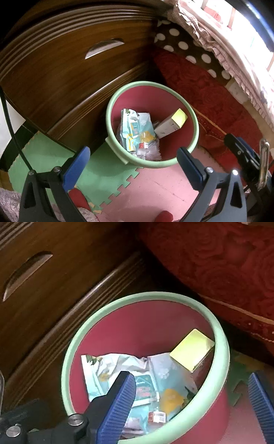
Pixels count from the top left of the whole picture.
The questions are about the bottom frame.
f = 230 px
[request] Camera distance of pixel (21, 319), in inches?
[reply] Roughly 12.6 inches.
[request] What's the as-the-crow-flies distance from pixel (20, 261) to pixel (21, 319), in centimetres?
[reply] Roughly 8.9 centimetres.
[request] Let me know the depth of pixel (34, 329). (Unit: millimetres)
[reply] Roughly 343 millimetres.
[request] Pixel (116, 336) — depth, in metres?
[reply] Roughly 0.420 metres.
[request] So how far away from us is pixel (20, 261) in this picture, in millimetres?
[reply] Roughly 285 millimetres.
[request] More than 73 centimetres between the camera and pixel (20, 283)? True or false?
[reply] False.
